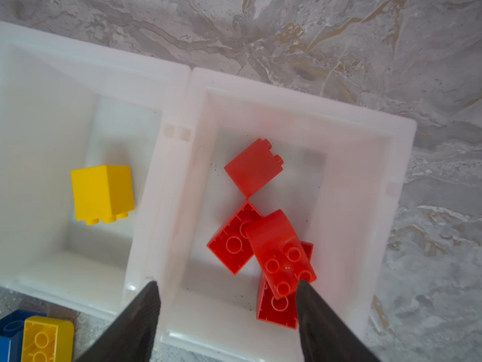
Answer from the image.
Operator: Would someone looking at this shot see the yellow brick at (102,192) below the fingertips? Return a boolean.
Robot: False.
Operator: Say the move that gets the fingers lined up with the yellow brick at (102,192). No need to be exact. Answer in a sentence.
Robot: That's 10 centimeters left and 1 centimeter up.
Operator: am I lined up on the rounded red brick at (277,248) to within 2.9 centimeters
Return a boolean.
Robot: false
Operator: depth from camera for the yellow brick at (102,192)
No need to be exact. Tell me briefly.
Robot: Depth: 16 centimeters.
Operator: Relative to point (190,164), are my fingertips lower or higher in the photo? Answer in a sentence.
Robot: In the photo, the fingertips appear lower than point (190,164).
